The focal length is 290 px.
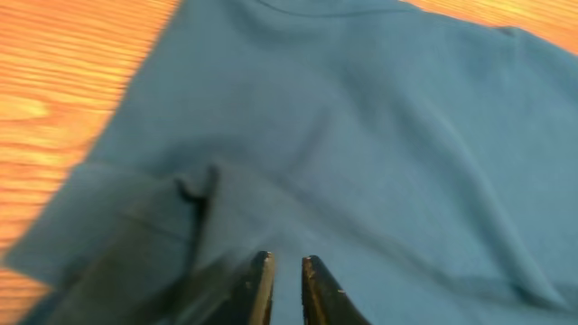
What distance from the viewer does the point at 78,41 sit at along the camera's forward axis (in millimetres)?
168

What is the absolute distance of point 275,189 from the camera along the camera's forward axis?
0.593 ft

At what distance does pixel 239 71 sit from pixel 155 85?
52 millimetres

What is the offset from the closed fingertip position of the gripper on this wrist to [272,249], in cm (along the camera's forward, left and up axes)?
(7.7, 0.9, -1.7)

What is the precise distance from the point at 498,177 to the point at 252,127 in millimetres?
200

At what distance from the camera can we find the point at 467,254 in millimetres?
209

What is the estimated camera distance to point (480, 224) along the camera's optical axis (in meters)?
0.218

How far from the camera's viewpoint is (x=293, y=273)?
0.172m

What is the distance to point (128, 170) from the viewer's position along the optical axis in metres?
0.160

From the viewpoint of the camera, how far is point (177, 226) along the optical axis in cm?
15.9

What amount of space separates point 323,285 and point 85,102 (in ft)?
0.542

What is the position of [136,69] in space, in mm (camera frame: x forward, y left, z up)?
(174, 91, 56)

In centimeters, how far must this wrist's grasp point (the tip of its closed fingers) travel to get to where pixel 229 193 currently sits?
8.5

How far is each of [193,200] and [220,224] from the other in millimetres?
20

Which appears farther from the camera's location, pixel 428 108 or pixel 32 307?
pixel 428 108

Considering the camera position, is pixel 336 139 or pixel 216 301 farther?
pixel 336 139

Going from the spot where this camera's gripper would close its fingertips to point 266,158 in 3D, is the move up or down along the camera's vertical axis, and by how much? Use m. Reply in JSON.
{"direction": "up", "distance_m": 0.037}

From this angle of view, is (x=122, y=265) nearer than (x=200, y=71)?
Yes

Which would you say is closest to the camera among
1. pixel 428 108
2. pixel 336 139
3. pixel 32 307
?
pixel 32 307

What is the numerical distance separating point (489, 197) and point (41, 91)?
1.000 ft

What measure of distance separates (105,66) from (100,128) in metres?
0.038

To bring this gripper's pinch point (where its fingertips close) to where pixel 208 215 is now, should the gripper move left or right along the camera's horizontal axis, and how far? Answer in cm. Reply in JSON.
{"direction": "left", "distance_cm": 4.5}

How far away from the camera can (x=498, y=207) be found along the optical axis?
0.226m

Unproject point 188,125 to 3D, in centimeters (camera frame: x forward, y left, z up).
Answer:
(17.5, 6.1, 2.3)

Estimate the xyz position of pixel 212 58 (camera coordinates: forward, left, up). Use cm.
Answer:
(18.9, 5.0, 6.8)

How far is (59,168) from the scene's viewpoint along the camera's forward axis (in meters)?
0.151

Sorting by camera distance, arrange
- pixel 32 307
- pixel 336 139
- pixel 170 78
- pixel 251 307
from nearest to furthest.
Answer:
pixel 251 307
pixel 32 307
pixel 170 78
pixel 336 139
